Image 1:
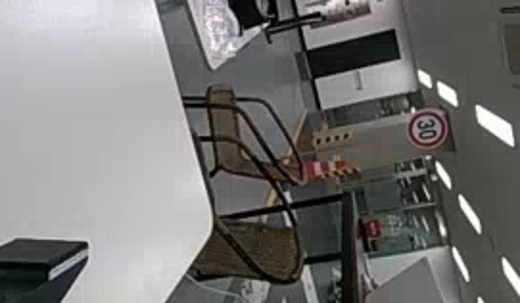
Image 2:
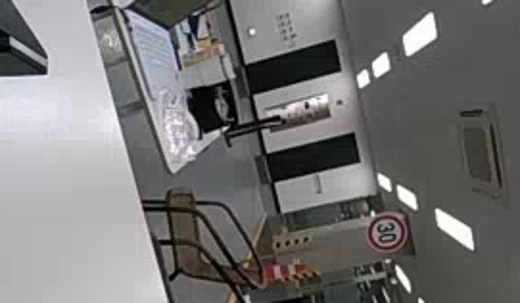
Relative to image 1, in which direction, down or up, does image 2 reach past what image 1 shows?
up

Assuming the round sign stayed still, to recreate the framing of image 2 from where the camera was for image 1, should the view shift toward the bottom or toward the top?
toward the top

